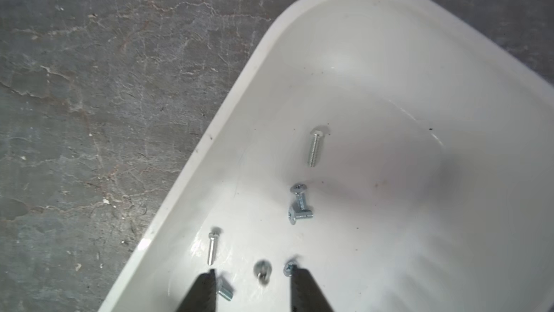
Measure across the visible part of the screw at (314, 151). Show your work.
Physical size: about 2.4 cm
Edge pixels: (313, 166), (317, 130)
Apparent size = sqrt((317 - 313)^2 + (166 - 130)^2) = 36 px
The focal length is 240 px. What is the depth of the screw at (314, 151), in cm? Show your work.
Distance = focal length * physical size / apparent size = 240 * 2.4 / 36 = 16.0 cm
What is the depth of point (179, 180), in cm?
10.8
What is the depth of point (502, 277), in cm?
11.8
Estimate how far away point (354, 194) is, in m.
0.17
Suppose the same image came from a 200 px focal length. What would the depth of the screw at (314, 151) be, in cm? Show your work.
Distance = focal length * physical size / apparent size = 200 * 2.4 / 36 = 13.3 cm
